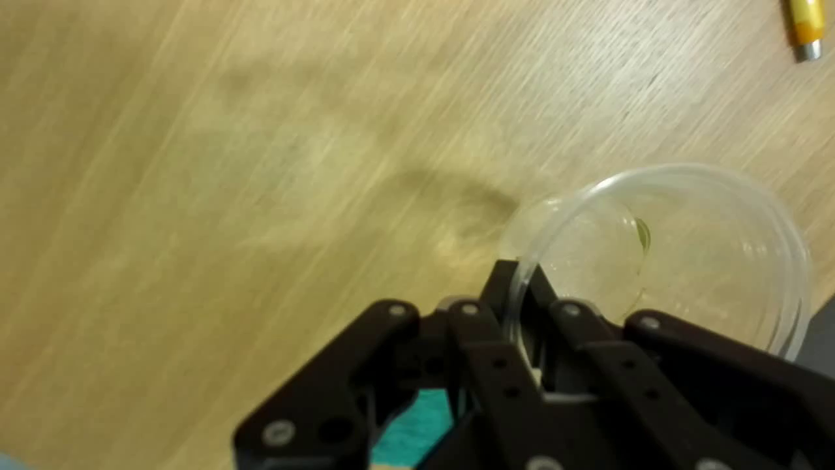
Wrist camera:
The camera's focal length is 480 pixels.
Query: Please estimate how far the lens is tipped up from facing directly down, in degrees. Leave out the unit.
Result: 17
